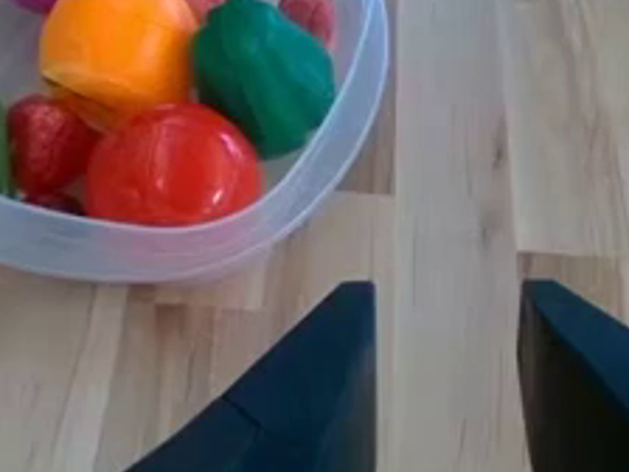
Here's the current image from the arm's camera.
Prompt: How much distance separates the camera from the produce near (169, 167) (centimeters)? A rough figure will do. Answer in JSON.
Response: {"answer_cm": 28}

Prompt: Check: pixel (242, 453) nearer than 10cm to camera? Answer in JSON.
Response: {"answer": true}

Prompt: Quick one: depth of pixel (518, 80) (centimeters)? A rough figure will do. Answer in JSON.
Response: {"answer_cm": 36}

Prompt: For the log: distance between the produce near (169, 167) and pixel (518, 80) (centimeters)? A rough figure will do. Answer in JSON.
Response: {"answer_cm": 16}

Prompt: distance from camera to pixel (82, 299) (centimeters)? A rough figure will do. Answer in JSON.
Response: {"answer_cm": 30}

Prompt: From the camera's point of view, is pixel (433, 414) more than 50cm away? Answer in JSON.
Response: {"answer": false}

